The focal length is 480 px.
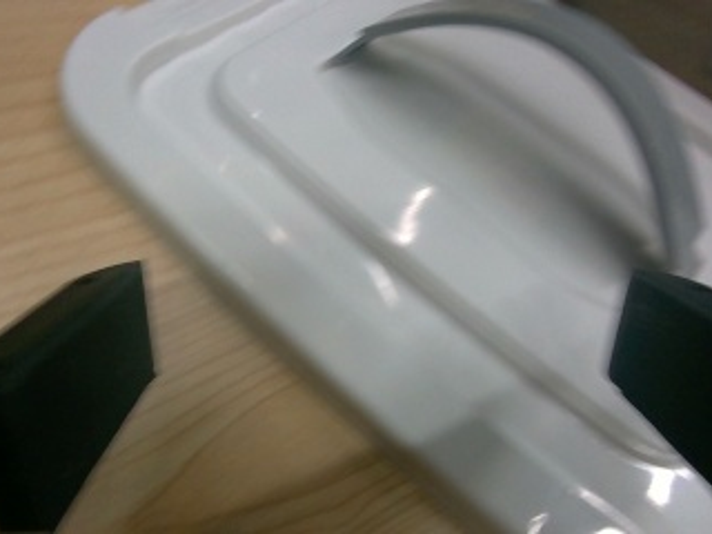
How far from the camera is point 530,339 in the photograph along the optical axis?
0.438ft

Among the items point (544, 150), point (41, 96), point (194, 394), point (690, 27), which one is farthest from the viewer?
point (690, 27)

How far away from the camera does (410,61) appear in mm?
175

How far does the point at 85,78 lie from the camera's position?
5.35 inches

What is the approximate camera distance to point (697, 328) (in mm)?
72

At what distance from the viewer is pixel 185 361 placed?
118 millimetres

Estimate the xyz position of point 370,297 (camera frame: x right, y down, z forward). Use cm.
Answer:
(0.4, 0.8, 13.1)

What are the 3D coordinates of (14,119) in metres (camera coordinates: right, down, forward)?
(-0.102, -0.044, 0.139)

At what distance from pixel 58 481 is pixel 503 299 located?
114mm

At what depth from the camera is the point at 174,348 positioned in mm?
119

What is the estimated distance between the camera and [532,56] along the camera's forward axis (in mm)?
192

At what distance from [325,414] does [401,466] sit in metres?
0.022

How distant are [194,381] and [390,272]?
0.060 m

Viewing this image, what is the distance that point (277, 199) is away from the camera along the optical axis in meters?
0.139

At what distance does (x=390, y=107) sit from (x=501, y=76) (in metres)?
0.051

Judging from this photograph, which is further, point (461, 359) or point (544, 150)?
point (544, 150)

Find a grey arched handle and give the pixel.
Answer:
(633, 123)

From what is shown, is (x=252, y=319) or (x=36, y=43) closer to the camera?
(x=252, y=319)
